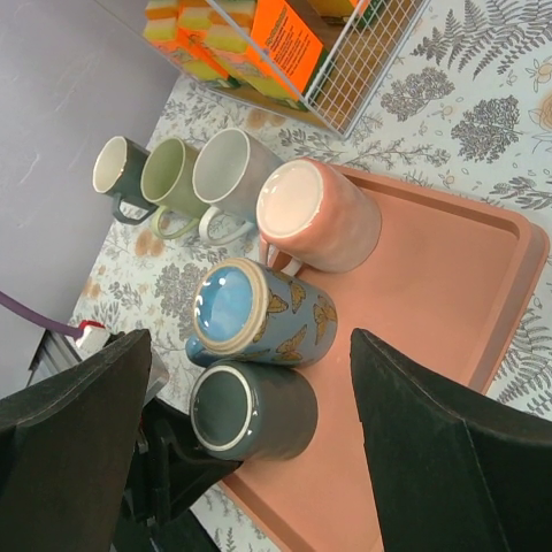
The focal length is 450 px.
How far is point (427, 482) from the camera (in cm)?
8.3
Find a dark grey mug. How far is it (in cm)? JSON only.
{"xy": [121, 160], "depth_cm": 59.8}
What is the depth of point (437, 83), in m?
0.44
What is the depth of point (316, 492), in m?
0.41
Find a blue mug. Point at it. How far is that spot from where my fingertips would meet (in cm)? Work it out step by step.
Where the fingertips would meet: pixel (249, 339), depth ≈ 14.9 cm
Blue mug: pixel (257, 313), depth ≈ 35.4 cm
Forward = object depth - fingertip depth = 35.4 - 14.9 = 20.5 cm
Right of the fingertips ≈ 0.4 cm
Down from the fingertips ≈ 0.6 cm
Total distance = √(forward² + right² + down²) = √(20.5² + 0.4² + 0.6²) = 20.5 cm
